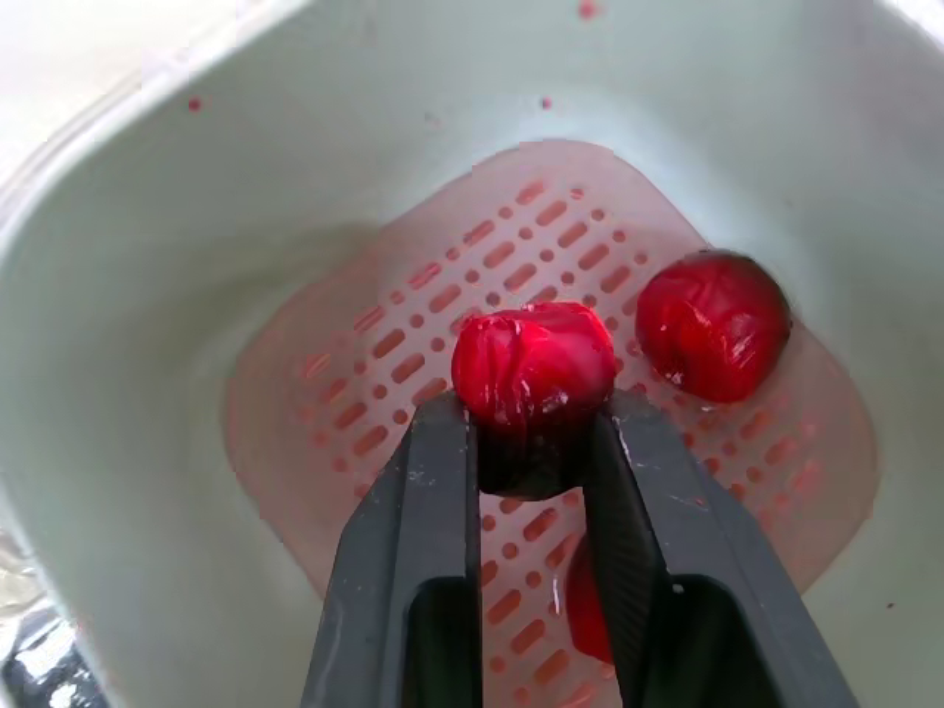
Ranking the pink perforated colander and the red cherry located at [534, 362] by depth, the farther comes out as the pink perforated colander.
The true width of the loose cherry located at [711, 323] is 1.2 inches.
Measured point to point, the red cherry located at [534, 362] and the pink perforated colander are 2.5 inches apart.
